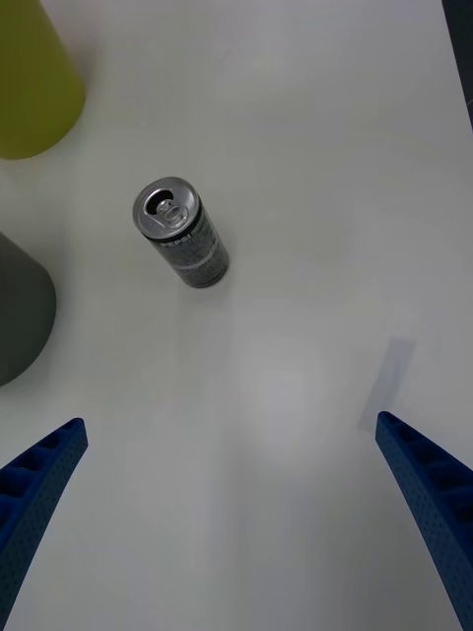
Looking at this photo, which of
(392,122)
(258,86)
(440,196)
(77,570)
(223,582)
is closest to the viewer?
(223,582)

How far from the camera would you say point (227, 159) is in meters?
0.416

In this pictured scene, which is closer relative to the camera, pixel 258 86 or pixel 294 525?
pixel 294 525

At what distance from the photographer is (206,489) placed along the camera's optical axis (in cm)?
32.3

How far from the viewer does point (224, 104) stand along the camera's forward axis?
439 millimetres

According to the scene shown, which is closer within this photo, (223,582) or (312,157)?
(223,582)

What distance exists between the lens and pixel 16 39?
0.377 metres

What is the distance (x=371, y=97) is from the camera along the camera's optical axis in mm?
402

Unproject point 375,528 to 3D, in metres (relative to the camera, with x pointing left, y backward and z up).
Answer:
(-0.106, -0.290, -0.160)

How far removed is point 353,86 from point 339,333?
27.4cm

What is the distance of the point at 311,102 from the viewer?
41.5cm

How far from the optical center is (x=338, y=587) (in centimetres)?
28.4

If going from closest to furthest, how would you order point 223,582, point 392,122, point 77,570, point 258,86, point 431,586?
1. point 431,586
2. point 223,582
3. point 77,570
4. point 392,122
5. point 258,86

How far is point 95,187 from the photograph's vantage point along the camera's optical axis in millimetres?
444

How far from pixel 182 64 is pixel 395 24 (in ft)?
0.810

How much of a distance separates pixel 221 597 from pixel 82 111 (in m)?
0.545

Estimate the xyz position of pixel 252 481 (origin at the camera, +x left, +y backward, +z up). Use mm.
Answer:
(-14, -317, -135)

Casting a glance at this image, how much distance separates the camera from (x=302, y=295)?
354mm

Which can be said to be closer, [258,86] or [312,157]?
[312,157]

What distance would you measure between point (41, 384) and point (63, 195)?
21.9 cm

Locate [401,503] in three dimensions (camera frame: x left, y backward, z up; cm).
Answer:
(-12.6, -29.2, -14.1)

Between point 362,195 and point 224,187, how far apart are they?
13.9cm

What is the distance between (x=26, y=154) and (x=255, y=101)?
0.947ft
